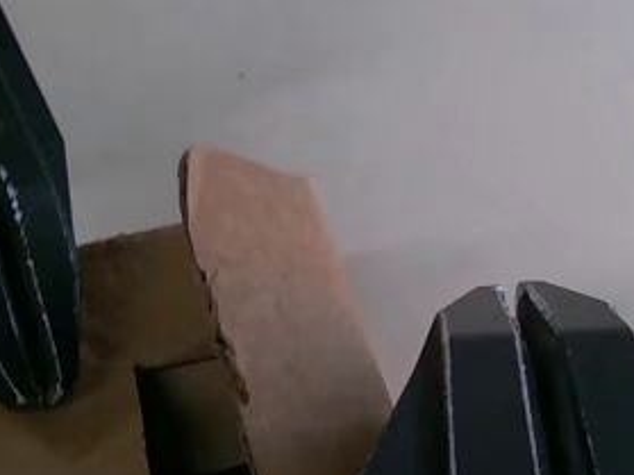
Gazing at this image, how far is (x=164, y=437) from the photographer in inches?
5.01

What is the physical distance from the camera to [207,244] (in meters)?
0.116

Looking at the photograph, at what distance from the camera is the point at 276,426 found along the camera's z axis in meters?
0.100

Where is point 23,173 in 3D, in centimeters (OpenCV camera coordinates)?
(-4.6, -1.0, 14.7)

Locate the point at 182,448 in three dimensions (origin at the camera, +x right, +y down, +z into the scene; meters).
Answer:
(-0.018, 0.029, 0.125)

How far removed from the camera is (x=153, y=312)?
14.4cm

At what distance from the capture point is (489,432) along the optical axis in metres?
0.066

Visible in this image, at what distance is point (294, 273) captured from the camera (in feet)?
0.387

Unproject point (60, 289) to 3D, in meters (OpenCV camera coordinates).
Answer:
(-0.038, 0.008, 0.140)

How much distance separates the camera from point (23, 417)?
134 millimetres

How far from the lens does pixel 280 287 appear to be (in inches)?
4.53

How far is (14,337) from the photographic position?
13.5 cm
